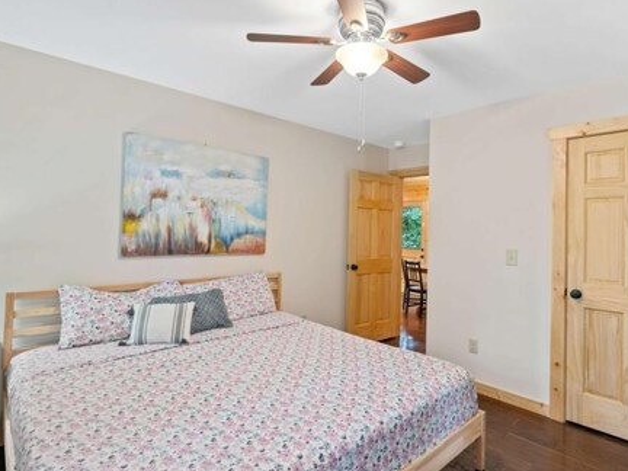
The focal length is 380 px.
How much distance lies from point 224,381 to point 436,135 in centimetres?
279

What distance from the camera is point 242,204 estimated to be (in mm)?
3560

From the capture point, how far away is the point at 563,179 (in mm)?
2652

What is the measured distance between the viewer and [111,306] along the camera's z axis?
2.64 meters

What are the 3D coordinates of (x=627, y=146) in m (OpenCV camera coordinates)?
(2.09, -0.60, 2.38)

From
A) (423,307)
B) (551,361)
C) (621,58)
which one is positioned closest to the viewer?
(621,58)

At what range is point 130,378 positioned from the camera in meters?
2.02

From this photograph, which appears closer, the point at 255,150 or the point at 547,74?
the point at 547,74

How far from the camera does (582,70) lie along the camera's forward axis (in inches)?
93.1

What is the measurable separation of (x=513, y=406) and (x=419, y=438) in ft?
5.40

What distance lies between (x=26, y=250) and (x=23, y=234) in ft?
0.34

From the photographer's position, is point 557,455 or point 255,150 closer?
point 557,455

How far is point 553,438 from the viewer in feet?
8.13

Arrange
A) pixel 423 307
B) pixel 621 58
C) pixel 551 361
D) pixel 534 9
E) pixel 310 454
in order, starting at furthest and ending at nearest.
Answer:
pixel 423 307 → pixel 551 361 → pixel 621 58 → pixel 534 9 → pixel 310 454

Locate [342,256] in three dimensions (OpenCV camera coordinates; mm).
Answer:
(341, 233, 4376)

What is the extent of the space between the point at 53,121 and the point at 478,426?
326 centimetres

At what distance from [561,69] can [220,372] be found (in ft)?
9.17

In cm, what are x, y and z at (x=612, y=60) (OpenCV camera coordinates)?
(186, -109, 221)

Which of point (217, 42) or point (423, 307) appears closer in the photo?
point (217, 42)

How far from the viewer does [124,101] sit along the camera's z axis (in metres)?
2.93

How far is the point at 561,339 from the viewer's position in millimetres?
2675

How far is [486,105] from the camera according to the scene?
123 inches

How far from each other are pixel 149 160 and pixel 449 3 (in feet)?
7.71
